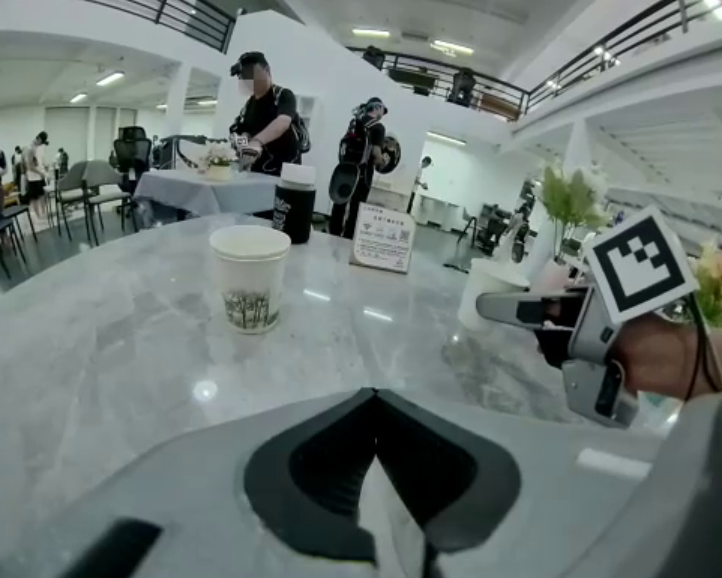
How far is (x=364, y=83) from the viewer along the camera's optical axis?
266.5cm

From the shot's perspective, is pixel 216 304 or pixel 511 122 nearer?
pixel 216 304

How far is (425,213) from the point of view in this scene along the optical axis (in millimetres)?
4911

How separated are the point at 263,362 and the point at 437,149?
545.9 centimetres

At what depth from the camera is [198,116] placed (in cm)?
325.4

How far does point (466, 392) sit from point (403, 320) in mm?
124

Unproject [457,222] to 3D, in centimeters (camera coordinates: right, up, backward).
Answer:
(220.7, 151.9, -483.1)

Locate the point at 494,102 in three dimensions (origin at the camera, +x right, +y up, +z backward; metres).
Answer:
(2.807, 3.962, -3.489)

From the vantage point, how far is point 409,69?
11.583 feet

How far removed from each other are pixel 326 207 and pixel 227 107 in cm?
259.2

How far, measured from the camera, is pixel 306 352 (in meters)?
0.22

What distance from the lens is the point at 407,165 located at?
3.14 m

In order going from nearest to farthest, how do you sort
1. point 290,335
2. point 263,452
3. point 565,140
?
point 263,452, point 290,335, point 565,140

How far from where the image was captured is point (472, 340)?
291 millimetres

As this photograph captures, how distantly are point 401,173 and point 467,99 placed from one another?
2775mm

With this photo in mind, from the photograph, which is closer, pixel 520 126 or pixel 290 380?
pixel 290 380

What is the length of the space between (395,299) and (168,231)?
0.47m

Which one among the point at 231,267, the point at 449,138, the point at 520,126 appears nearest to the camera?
the point at 231,267

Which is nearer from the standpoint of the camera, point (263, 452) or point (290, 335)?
point (263, 452)

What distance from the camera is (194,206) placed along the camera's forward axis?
902 mm

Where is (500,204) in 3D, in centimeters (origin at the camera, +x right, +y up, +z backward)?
(314.0, 188.7, -439.6)

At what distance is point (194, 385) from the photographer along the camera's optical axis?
155mm

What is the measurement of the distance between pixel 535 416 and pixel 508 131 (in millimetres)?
5601
